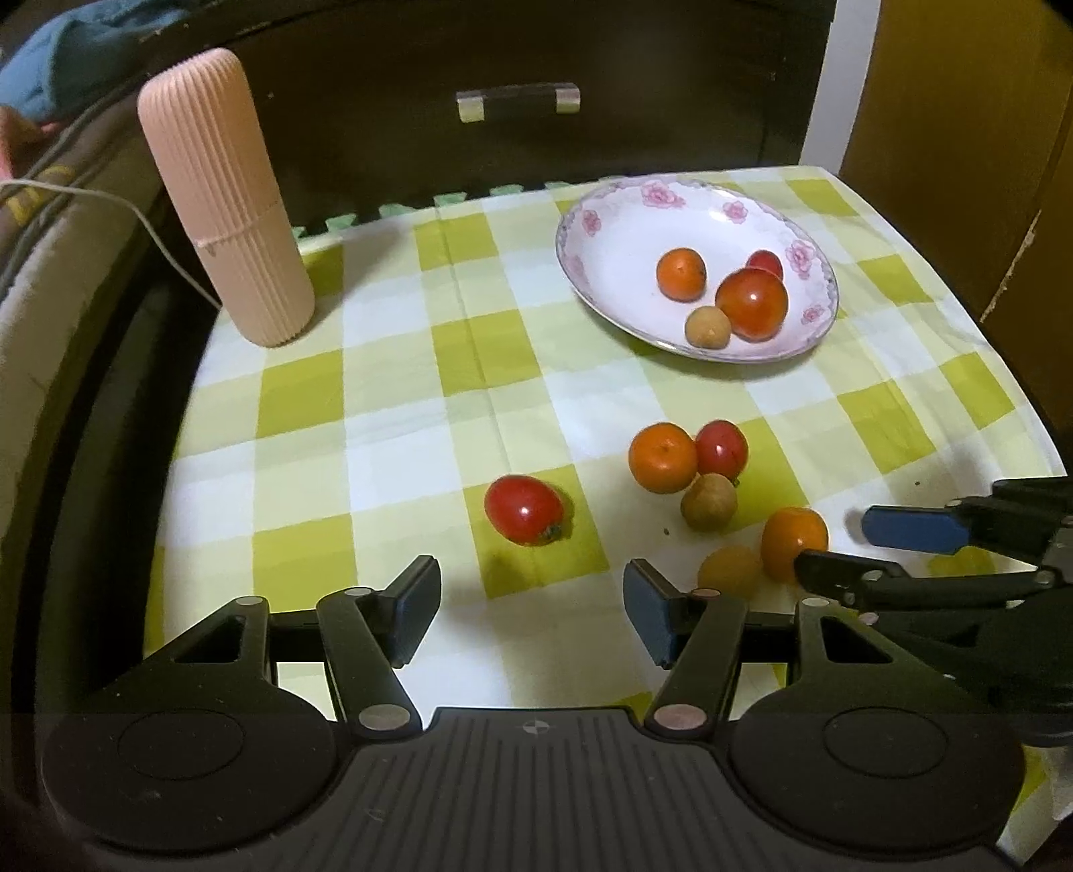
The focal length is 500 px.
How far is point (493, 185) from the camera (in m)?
0.366
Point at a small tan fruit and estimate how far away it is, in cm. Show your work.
Position in the image: (709, 504)
Opposite edges: (691, 528), (727, 479)
Size in pixels = √((727 - 691)² + (528 - 479)²) = 61 px
Physical size ≈ 2.7 cm
Depth = focal length · physical size / size in pixels = 500 · 2.7 / 61 = 22.1 cm
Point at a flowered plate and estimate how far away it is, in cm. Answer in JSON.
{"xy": [612, 240], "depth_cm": 31.3}
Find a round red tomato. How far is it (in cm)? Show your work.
Position in the image: (523, 510)
Opposite edges: (485, 510), (563, 510)
Size in pixels = 563 - 485 = 78 px
Physical size ≈ 3.3 cm
Depth = focal length · physical size / size in pixels = 500 · 3.3 / 78 = 21.2 cm
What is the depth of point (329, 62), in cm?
24.7
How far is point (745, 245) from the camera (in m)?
0.313
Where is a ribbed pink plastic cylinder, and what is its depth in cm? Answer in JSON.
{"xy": [195, 110], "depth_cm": 14.5}
